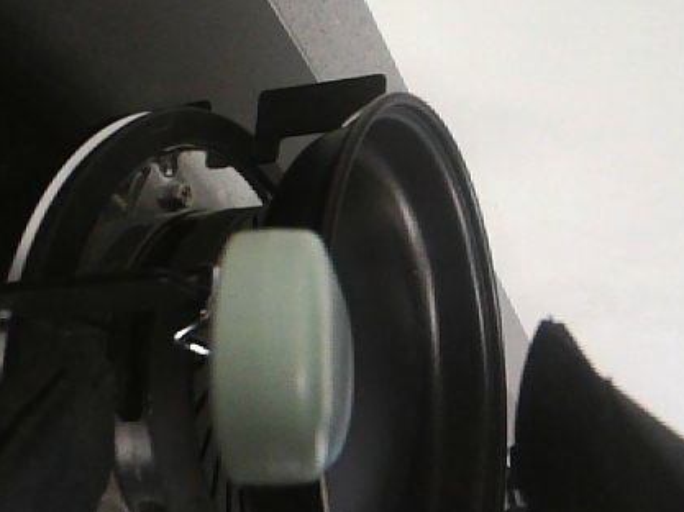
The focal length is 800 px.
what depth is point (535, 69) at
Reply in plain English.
Point (535, 69) sits 0.501m from the camera.
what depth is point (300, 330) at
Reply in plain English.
Point (300, 330) sits 0.102m from the camera.
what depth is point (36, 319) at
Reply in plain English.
Point (36, 319) sits 0.195m from the camera.
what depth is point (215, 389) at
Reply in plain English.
Point (215, 389) sits 0.102m from the camera.
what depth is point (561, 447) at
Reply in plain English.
Point (561, 447) sits 0.103m from the camera.
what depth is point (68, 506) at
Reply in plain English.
Point (68, 506) sits 0.096m from the camera.
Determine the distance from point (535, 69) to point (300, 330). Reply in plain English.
Measured in 3D, the distance from point (535, 69) to point (300, 330) is 0.436m.
